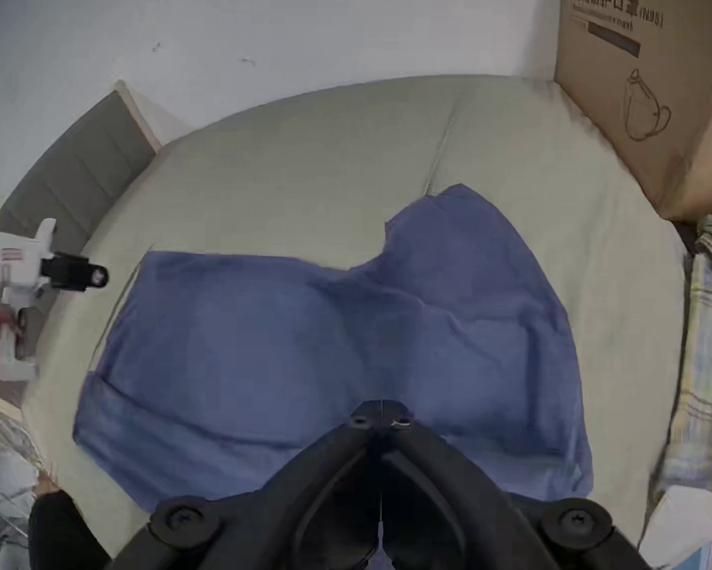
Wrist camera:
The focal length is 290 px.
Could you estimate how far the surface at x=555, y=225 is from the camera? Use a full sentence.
Relative to the camera, the surface at x=555, y=225 sits at a depth of 28.8 cm.

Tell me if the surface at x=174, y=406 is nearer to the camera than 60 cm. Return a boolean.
True

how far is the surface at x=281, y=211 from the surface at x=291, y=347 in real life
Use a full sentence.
Between the surface at x=291, y=347 and the surface at x=281, y=211, the distance is 22.8 cm.

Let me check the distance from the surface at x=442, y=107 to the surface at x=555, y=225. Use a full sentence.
The distance separating the surface at x=442, y=107 and the surface at x=555, y=225 is roughly 38.4 cm.

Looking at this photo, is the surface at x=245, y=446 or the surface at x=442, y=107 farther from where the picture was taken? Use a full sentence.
In terms of distance to the camera, between the surface at x=245, y=446 and the surface at x=442, y=107 the larger belongs to the surface at x=442, y=107.

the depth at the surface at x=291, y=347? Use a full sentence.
Seen from the camera, the surface at x=291, y=347 lies at a depth of 28.3 cm.

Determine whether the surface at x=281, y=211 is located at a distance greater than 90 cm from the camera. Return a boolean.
False

